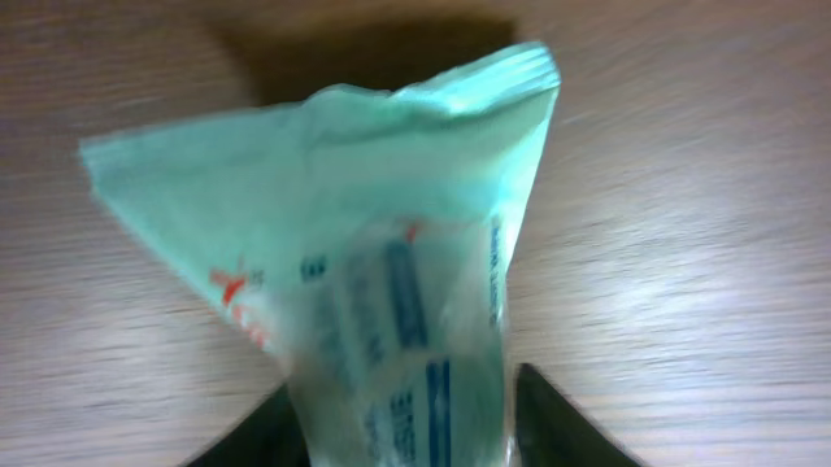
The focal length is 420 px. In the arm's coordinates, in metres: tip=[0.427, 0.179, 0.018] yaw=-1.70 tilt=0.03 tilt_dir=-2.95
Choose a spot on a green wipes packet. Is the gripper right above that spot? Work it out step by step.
Green wipes packet: at (327, 208)
Going straight down, the gripper lands at: (410, 319)
Error right in the image: about -0.017 m
Error up in the image: about 0.038 m
Image right, in the arm's axes = (cos(yaw), sin(yaw)) = (cos(-1.70), sin(-1.70)) = (-0.129, -0.992)
Image up, in the arm's axes = (-sin(yaw), cos(yaw)) = (0.992, -0.129)
Move = error right * image right + error up * image up = -0.017 * (-0.129, -0.992) + 0.038 * (0.992, -0.129) = (0.040, 0.012) m
New position = tip + move = (0.427, 0.179) + (0.040, 0.012) = (0.467, 0.191) m
Distance to move = sqrt(0.040^2 + 0.012^2) = 0.042 m
Lined up (within 0.02 m)? 0.042 >= 0.02, so no
